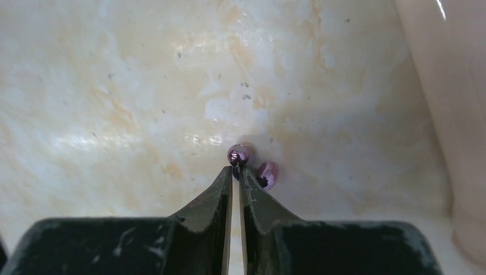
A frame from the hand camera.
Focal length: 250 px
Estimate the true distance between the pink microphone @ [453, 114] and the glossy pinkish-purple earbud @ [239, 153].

99 millimetres

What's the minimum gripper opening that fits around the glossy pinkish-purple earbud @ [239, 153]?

13 millimetres

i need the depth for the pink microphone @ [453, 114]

94 millimetres

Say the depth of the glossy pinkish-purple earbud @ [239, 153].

145 millimetres

